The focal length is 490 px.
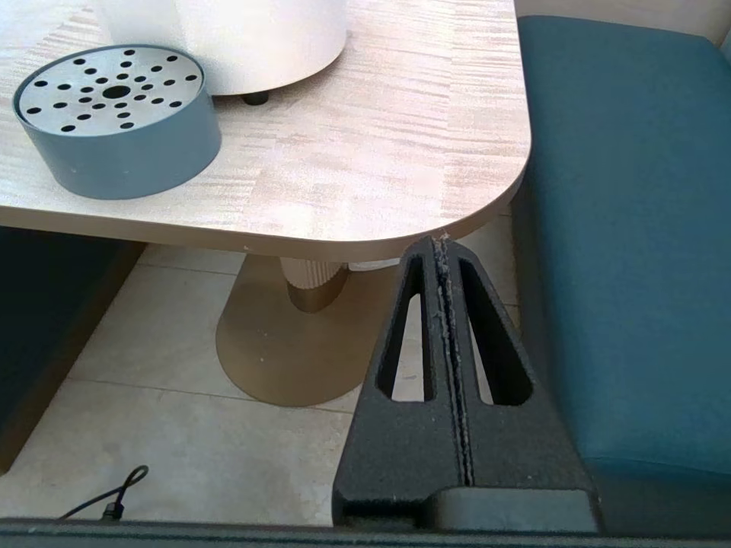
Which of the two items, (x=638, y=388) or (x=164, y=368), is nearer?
(x=638, y=388)

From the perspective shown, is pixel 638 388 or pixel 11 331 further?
pixel 11 331

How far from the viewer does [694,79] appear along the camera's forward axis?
1003 mm

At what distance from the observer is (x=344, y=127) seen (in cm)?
38.8

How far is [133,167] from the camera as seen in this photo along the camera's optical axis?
0.318m

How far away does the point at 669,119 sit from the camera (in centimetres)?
90.9

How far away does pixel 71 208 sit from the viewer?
1.067ft

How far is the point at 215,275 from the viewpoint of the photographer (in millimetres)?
1216

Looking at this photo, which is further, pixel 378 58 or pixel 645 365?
pixel 645 365

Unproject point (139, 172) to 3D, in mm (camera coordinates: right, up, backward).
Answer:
(-144, 65, -321)

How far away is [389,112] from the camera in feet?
1.314

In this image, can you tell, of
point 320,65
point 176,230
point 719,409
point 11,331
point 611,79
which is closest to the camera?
point 176,230

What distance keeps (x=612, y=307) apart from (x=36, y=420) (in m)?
1.036

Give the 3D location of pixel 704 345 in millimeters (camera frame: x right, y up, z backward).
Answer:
(422, -90, -585)

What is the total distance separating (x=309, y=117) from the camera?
400mm

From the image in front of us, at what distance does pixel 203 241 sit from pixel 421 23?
34.1 cm

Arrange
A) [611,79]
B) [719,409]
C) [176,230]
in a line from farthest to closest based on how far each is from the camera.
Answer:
[611,79], [719,409], [176,230]

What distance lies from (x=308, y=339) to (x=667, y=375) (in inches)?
29.54

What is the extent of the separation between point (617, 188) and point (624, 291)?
0.223m

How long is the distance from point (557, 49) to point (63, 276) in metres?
1.153

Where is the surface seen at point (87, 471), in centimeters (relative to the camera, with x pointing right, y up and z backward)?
(-51.0, -36.4, -92.1)

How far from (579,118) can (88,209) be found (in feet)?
2.863

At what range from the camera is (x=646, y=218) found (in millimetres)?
735
